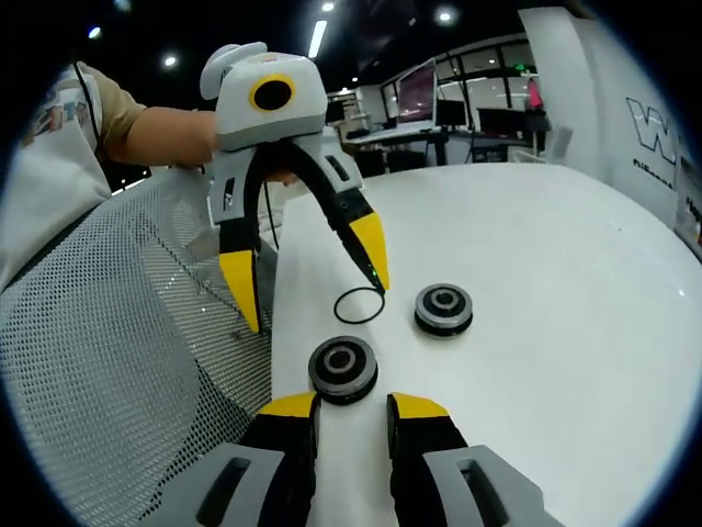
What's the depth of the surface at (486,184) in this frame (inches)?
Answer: About 15.9 in
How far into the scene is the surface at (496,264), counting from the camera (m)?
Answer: About 0.203 m
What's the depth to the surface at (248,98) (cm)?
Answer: About 9.9 cm
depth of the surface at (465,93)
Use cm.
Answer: About 236.0 cm
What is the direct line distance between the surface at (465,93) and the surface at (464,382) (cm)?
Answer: About 398.5 cm
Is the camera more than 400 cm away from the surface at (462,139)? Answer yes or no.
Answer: No
